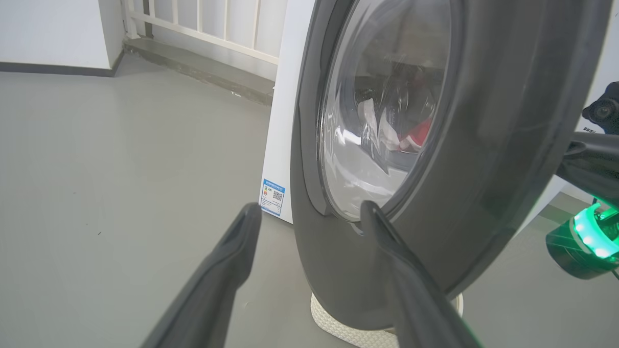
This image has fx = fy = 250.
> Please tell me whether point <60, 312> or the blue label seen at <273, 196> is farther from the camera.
the blue label seen at <273, 196>
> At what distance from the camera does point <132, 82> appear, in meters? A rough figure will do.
1.13 meters
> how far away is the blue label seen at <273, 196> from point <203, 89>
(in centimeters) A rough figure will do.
87 centimeters
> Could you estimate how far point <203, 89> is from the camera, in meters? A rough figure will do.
1.25 meters
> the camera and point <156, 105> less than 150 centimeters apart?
yes
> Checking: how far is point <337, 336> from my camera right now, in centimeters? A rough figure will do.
49 centimeters
